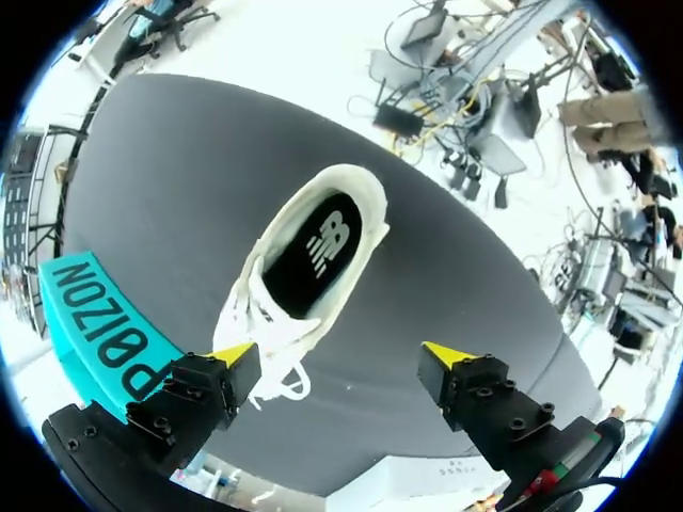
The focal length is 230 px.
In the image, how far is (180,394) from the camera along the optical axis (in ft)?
0.169

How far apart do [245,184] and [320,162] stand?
9.0 cm

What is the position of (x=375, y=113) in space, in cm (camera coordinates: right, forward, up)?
(14.1, 80.9, 63.7)

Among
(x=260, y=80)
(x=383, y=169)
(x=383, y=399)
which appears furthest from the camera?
(x=260, y=80)

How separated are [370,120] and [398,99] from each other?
0.162m

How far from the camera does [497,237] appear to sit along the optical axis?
24.4 centimetres

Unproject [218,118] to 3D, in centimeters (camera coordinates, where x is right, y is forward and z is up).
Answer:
(-16.3, 22.0, 18.9)

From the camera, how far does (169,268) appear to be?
251mm

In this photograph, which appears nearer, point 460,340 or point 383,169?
point 383,169

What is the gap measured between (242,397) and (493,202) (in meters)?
1.265

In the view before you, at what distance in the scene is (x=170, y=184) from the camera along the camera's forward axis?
0.763 feet

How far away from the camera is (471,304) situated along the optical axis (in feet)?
0.842

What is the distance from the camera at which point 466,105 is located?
66.2 cm

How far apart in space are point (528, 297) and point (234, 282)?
0.421m

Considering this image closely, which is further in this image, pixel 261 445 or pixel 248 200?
pixel 261 445

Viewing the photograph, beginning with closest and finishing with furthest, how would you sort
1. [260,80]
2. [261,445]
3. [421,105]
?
[261,445] → [421,105] → [260,80]

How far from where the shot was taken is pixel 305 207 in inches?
6.98

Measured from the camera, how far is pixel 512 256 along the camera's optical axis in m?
0.247

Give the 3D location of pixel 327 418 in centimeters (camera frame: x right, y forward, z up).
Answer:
(-2.3, 28.6, -24.2)

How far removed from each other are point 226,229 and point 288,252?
97 millimetres

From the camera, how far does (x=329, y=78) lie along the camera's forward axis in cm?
86.7

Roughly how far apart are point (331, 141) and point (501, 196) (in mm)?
1125

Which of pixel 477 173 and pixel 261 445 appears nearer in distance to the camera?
pixel 261 445
